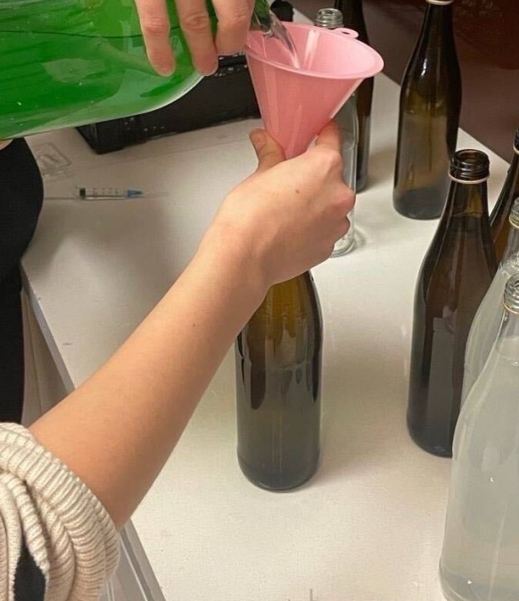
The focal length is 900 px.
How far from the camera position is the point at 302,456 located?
0.73 metres

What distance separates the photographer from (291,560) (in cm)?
68

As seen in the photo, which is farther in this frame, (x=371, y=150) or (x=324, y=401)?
(x=371, y=150)

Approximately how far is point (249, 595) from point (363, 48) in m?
0.40

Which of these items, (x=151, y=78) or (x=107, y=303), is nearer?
(x=151, y=78)

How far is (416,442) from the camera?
78cm

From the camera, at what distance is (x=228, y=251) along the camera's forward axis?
58 centimetres

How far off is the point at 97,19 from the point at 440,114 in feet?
1.78

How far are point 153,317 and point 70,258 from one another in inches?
19.1

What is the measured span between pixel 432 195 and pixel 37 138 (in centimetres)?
56

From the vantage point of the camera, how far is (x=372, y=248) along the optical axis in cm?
102

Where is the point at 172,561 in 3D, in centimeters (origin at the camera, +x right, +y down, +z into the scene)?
(-6, 19, 68)

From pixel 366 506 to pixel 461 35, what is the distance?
27.6 inches

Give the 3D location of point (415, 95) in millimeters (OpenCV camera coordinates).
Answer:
(187, -246, 1065)

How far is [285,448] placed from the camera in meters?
0.73

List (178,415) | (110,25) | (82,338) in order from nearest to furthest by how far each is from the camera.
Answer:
1. (178,415)
2. (110,25)
3. (82,338)

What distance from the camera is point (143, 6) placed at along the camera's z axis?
573 mm

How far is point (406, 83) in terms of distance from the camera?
1065mm

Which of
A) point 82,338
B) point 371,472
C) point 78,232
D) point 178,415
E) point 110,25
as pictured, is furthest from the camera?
point 78,232

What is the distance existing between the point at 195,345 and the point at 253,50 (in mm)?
229

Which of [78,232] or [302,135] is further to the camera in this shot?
[78,232]

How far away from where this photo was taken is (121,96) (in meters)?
0.70

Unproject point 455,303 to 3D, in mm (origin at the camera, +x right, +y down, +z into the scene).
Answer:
(163, 3, 748)
